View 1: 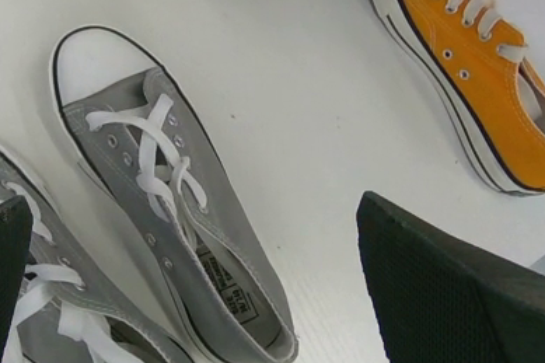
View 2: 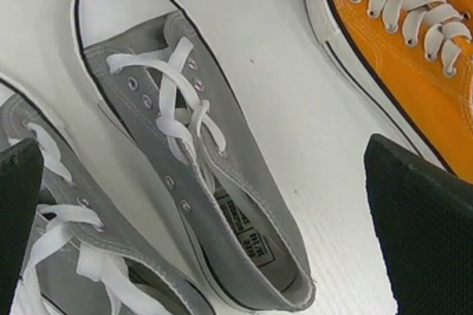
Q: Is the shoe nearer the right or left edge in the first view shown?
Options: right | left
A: left
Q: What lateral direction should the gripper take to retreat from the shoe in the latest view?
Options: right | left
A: right
